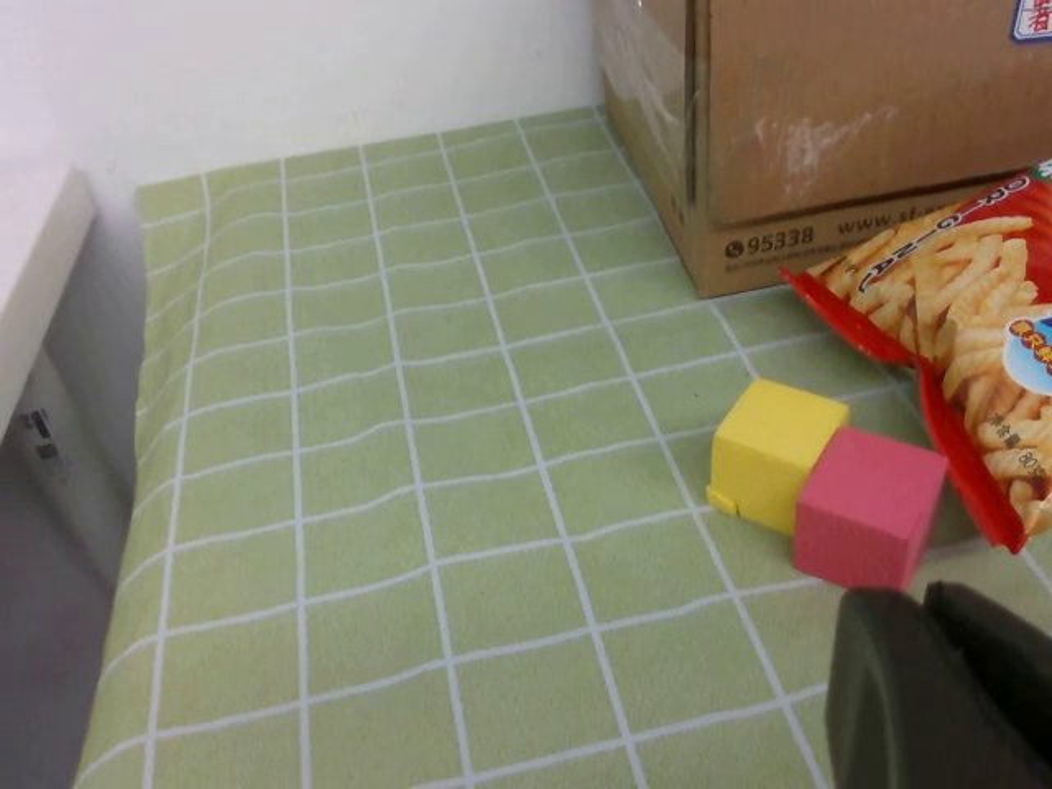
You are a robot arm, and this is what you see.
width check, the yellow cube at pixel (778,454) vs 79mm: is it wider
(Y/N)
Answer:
N
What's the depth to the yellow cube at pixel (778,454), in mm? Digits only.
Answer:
333
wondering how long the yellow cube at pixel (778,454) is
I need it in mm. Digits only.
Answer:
49
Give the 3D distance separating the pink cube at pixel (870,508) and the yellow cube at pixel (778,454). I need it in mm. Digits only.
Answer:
35
